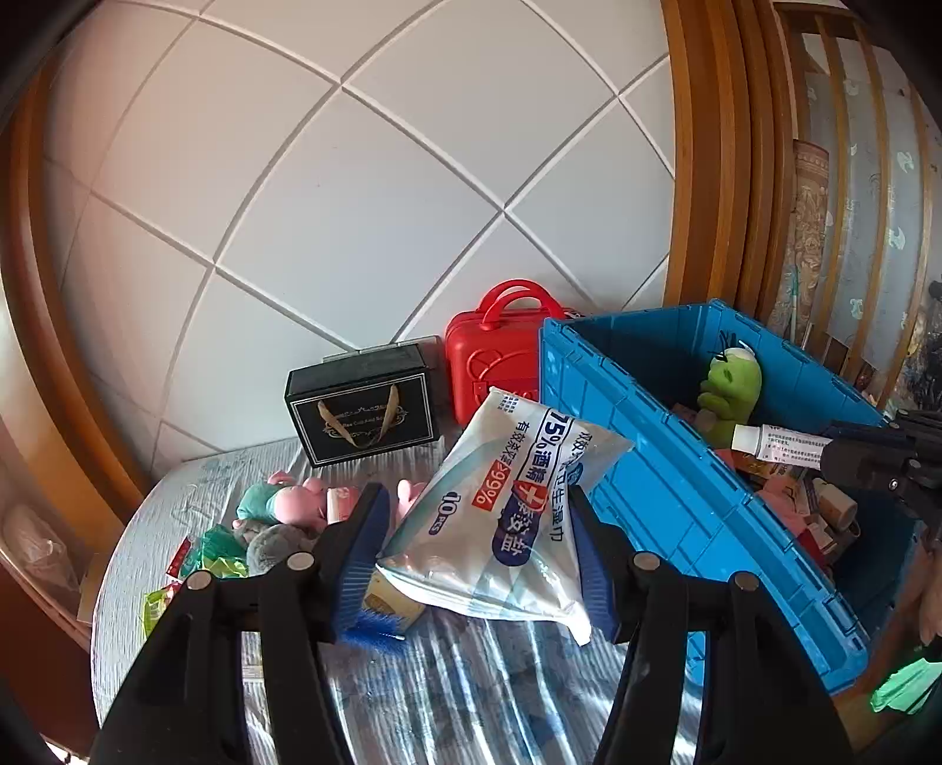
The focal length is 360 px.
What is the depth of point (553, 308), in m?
0.657
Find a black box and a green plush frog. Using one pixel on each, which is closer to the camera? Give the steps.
Black box: pixel (348, 389), depth ≈ 63.3 cm
Green plush frog: pixel (730, 389), depth ≈ 46.8 cm
Comparison: 46.8 < 63.3
Closer: green plush frog
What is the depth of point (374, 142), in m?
0.522
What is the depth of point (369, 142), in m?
0.521
